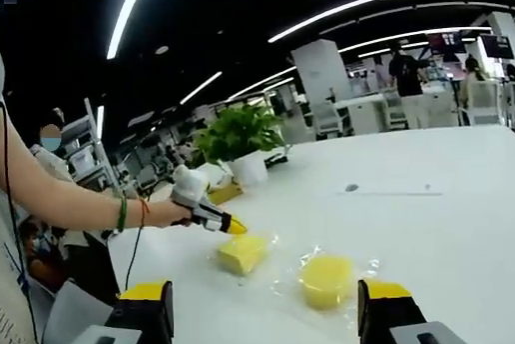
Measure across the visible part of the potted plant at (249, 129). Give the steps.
Physical size ≈ 26.8 cm
Edges: (227, 162), (264, 107)
Size in pixels = √((264 − 227)² + (162 − 107)²) = 66 px
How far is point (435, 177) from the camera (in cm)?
41.1
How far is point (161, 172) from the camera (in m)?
4.978
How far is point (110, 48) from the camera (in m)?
1.644
